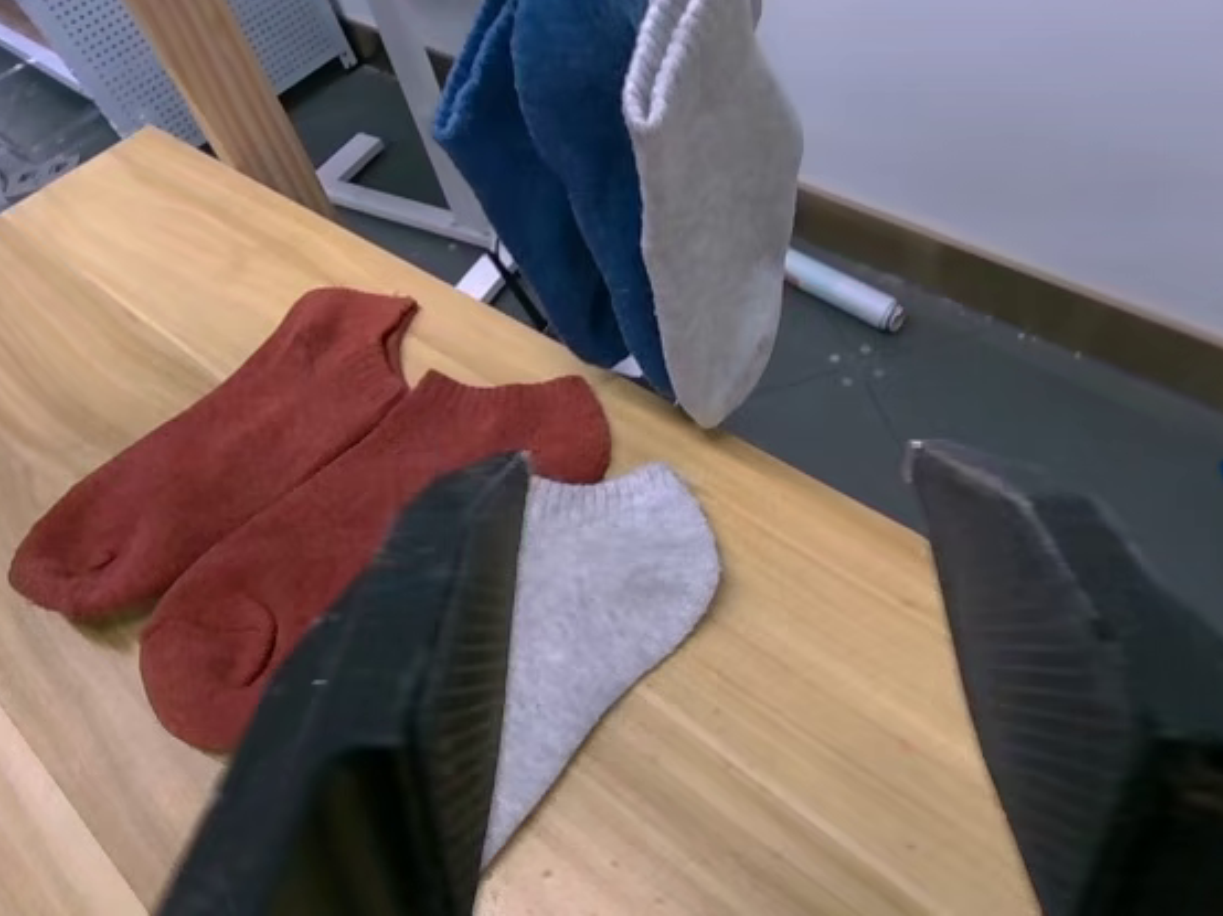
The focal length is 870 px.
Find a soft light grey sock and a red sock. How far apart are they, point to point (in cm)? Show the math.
Soft light grey sock: at (714, 122), depth ≈ 24.9 cm
Red sock: at (144, 517), depth ≈ 34.2 cm
Offset in the image plane ≈ 25.5 cm
Depth offset = 34.2 − 24.9 = 9.3 cm
Straight-line distance = √(offset in the image plane² + depth offset²) = √(25.5² + 9.3²) = 27.1 cm
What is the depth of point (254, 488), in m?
0.351
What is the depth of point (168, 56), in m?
0.480
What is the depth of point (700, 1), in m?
0.227
